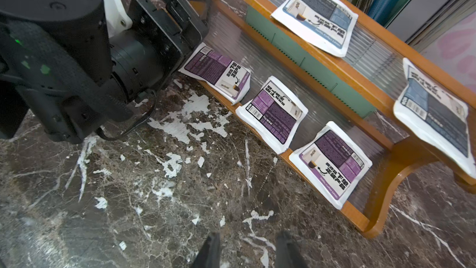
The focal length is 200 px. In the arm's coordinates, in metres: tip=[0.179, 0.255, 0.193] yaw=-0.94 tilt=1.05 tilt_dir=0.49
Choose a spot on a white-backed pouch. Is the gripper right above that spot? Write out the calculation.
White-backed pouch: at (275, 111)
Spot straight below the gripper: (213, 256)
Error right in the image ~ 0.079 m
Error up in the image ~ 0.193 m
Image right, in the arm's axes = (cos(yaw), sin(yaw)) = (cos(-0.94), sin(-0.94)) = (0.590, -0.808)
Image up, in the arm's axes = (-sin(yaw), cos(yaw)) = (0.808, 0.590)
Move = error right * image right + error up * image up = 0.079 * (0.590, -0.808) + 0.193 * (0.808, 0.590) = (0.203, 0.050) m
Goal = tip + move = (0.179, 0.255) + (0.203, 0.050) = (0.382, 0.305) m
Length of the move = sqrt(0.203**2 + 0.050**2) = 0.209 m
Lined up (within 0.02 m)? 0.209 >= 0.02, so no
